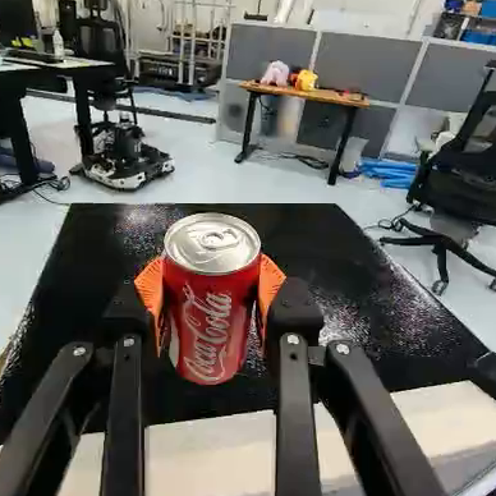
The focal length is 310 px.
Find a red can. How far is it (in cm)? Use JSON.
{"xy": [214, 325], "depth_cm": 17.3}
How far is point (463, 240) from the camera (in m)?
1.79
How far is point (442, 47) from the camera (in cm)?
248.6
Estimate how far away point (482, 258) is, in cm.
191.2
